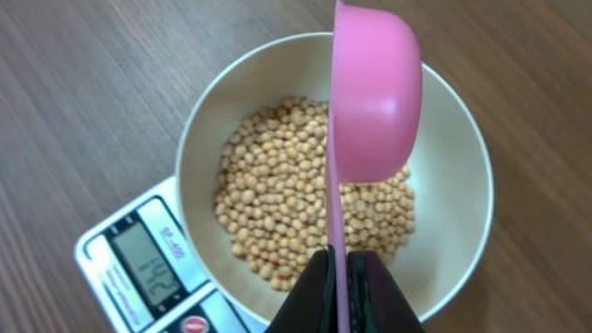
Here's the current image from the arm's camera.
Tell me the actual length of the display. Tell me briefly.
Answer:
Around 0.050 meters long.
dist the display @ (156, 279) to the pink scoop @ (374, 100)? Tell me briefly.
Answer:
About 0.213 meters, straight-line.
Estimate the real-world distance between the bowl @ (282, 70) and the scale @ (168, 309). Tell me briefly.
Answer:
Roughly 0.162 meters.
